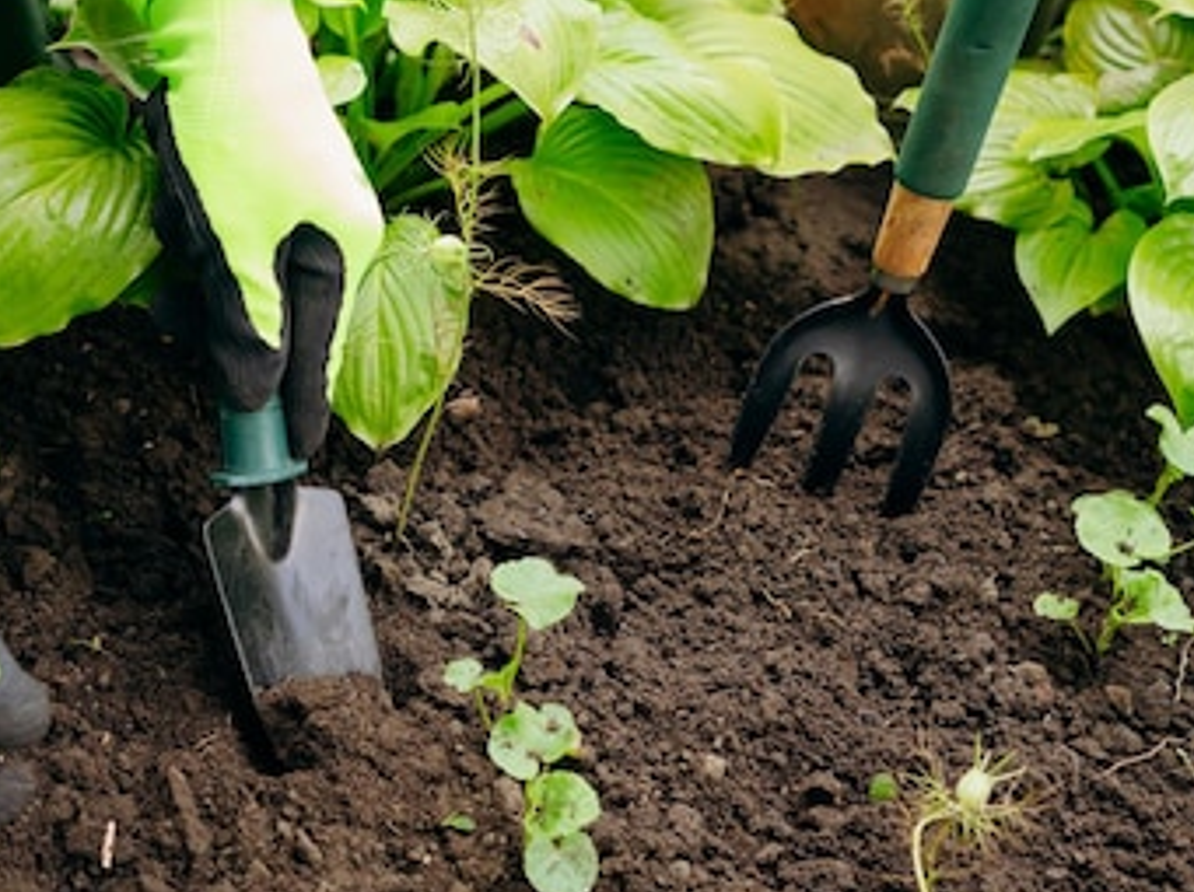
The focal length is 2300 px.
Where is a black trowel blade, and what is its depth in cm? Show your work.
Location: (292, 585)
Edge pixels: (257, 487), (323, 676)
Span in pixels = sqrt((323 - 257)^2 + (676 - 487)^2) = 200 px
Real span ≈ 7.4 cm
Distance = focal length * real span / span in pixels = 2300 * 7.4 / 200 = 85.1 cm
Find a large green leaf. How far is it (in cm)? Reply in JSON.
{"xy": [15, 208], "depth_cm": 87.0}
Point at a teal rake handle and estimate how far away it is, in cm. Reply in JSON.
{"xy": [971, 64], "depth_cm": 80.6}
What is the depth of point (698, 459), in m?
0.959
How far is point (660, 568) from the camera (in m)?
0.916
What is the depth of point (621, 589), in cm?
90.5
